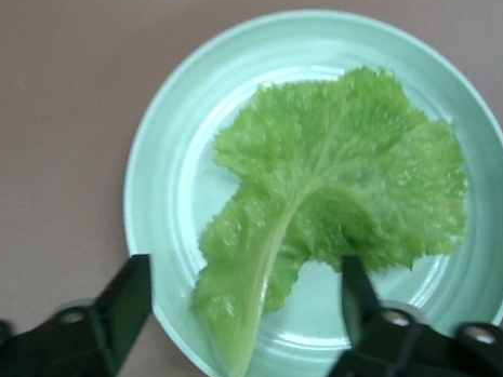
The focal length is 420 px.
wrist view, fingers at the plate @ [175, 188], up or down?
up

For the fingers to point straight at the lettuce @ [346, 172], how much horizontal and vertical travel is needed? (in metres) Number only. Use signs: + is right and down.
+0.048, -0.036

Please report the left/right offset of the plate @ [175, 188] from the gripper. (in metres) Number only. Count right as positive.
-0.039

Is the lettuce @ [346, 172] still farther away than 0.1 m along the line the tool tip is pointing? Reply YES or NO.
NO

